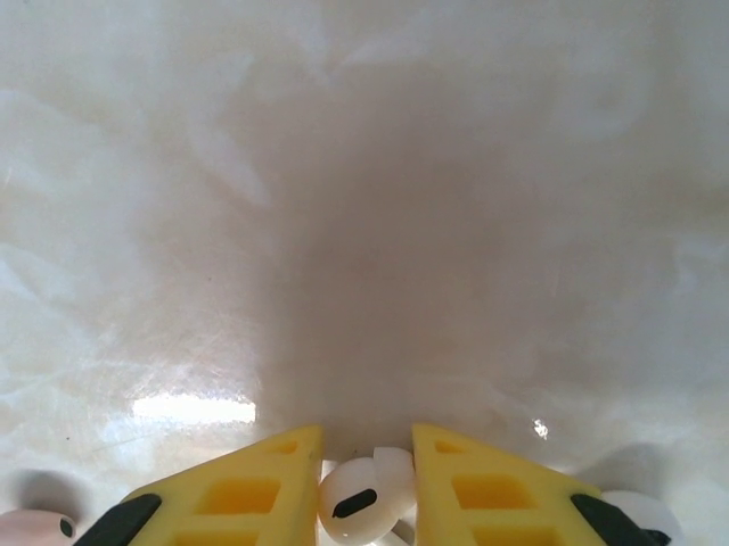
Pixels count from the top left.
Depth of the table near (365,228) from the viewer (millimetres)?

It's about 82 millimetres away.

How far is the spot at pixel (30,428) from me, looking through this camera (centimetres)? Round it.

10 centimetres, roughly.

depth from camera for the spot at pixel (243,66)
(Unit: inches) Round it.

It's 3 inches away.

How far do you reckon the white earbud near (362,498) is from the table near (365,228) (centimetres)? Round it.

5 centimetres or so.

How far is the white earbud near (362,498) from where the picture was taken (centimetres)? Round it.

The depth is 9 centimetres.

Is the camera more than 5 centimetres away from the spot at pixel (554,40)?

yes

